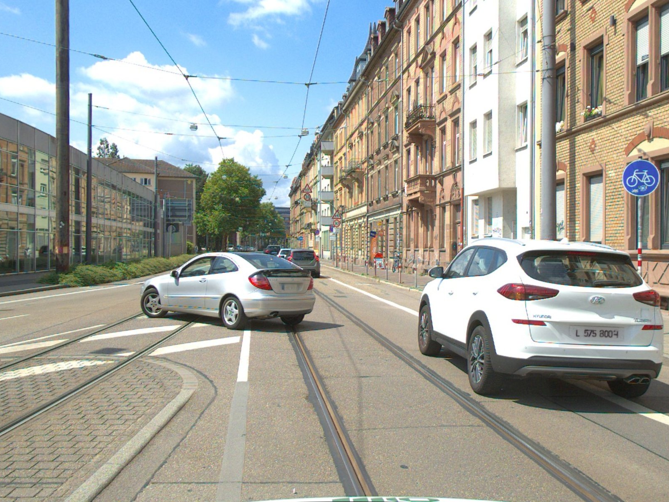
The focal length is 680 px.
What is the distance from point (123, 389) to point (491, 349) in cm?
393

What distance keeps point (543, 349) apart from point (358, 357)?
3668 millimetres

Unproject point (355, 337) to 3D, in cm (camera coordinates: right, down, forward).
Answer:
(36, 143, 1176)

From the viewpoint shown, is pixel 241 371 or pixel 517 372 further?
pixel 241 371

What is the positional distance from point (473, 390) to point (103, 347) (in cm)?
589

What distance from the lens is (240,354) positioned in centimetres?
983

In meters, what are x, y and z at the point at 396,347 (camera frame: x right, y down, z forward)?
(0.97, 1.44, 10.53)

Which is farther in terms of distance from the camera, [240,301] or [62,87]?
[62,87]

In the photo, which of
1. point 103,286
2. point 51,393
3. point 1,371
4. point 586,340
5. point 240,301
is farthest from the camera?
point 103,286

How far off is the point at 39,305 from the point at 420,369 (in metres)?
13.6

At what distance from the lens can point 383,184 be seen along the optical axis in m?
47.3

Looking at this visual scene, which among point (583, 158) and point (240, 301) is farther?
point (583, 158)

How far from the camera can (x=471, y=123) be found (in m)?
26.3

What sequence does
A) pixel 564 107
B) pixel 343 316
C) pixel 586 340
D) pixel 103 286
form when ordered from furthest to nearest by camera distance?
pixel 103 286
pixel 564 107
pixel 343 316
pixel 586 340

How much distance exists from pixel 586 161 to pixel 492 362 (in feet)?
41.6

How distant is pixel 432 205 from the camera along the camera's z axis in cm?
3363

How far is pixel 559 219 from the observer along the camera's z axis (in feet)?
66.4

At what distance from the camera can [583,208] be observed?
1830 centimetres

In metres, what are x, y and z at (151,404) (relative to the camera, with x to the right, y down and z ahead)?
(-1.79, 1.44, 6.66)

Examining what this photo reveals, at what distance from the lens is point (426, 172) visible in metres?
36.1

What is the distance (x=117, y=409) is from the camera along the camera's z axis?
636 cm

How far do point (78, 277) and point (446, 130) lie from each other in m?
17.4

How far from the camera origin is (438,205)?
33.1m
